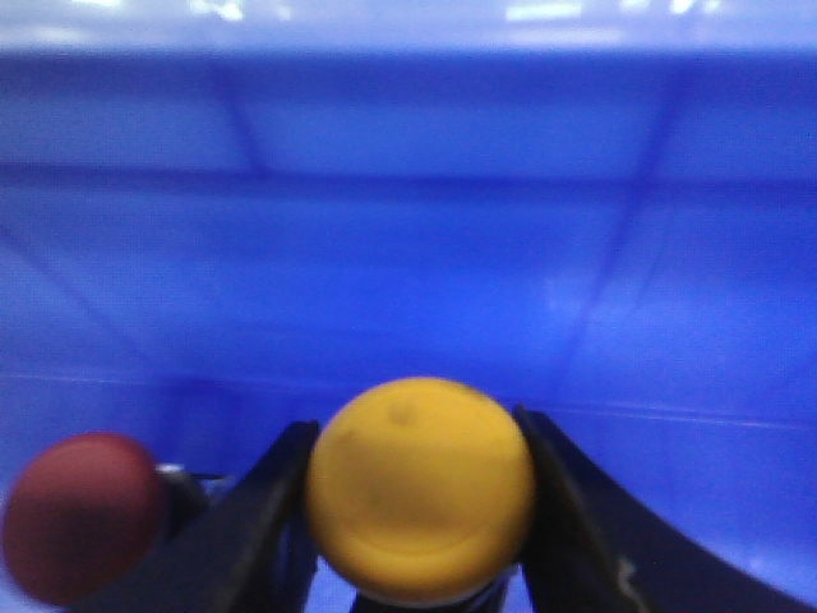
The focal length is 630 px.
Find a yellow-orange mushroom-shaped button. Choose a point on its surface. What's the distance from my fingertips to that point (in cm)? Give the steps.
Where the fingertips would meet: pixel (420, 464), depth ≈ 11.7 cm
Yellow-orange mushroom-shaped button: pixel (421, 473), depth ≈ 9.3 cm
Ahead = object depth - fingertip depth = 9.3 - 11.7 = -2.4 cm
Right of the fingertips ≈ 0.0 cm
Down from the fingertips ≈ -0.5 cm
Distance = √(ahead² + right² + down²) = √((-2.4)² + 0.0² + (-0.5)²) = 2.5 cm
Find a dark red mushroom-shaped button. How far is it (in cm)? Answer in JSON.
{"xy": [83, 517], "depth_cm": 14.9}
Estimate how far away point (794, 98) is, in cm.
10.9
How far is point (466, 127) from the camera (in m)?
0.120
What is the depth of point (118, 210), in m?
0.152
